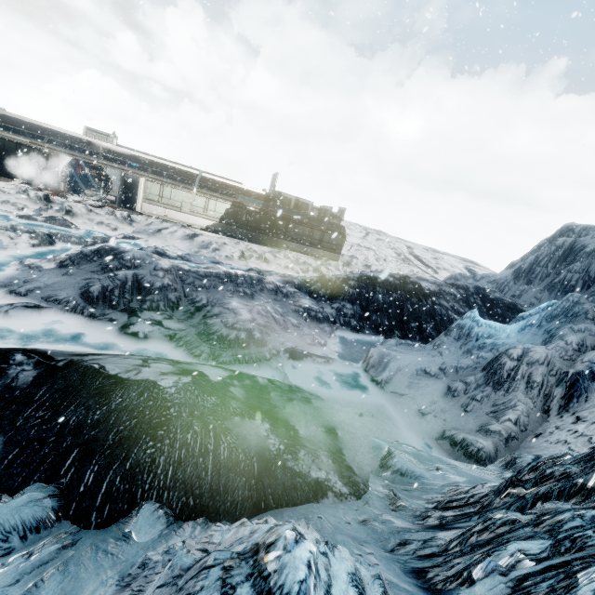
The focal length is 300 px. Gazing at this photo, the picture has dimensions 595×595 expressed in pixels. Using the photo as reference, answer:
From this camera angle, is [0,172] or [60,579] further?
[0,172]

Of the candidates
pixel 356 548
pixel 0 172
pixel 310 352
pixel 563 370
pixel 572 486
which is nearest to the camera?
pixel 572 486

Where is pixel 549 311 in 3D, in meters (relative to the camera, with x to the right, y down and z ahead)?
(8.34, 0.48, 9.83)

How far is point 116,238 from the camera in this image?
18.6 meters

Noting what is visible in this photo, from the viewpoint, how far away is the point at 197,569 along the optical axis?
1.34m

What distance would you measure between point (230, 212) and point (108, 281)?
17.4 metres

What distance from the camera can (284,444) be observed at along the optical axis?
554 centimetres

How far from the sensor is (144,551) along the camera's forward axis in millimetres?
3359

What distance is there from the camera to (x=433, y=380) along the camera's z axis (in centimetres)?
993

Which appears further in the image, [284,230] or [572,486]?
[284,230]

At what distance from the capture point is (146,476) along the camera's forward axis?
165 inches

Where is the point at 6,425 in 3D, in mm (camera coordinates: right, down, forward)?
(-4321, 1895, 4410)

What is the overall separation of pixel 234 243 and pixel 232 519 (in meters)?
22.3

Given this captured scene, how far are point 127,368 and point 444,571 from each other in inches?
218

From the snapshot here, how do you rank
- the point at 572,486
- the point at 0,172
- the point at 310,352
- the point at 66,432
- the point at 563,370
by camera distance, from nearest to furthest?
1. the point at 572,486
2. the point at 66,432
3. the point at 563,370
4. the point at 310,352
5. the point at 0,172

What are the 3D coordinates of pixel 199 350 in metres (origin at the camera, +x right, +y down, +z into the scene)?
(-2.87, 1.56, 8.70)

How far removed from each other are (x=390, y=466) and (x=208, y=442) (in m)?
3.68

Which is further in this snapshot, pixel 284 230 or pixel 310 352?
pixel 284 230

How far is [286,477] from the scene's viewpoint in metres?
5.01

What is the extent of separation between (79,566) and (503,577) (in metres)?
4.10

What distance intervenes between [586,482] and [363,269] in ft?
95.8

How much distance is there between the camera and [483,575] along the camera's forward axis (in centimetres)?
253

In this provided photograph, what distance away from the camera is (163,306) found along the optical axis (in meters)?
10.0
